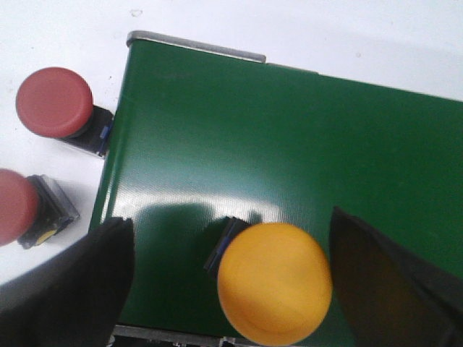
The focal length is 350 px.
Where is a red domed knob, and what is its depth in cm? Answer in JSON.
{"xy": [53, 97], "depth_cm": 18.9}
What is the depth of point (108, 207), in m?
0.189
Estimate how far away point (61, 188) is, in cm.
25.5
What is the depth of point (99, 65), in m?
0.270
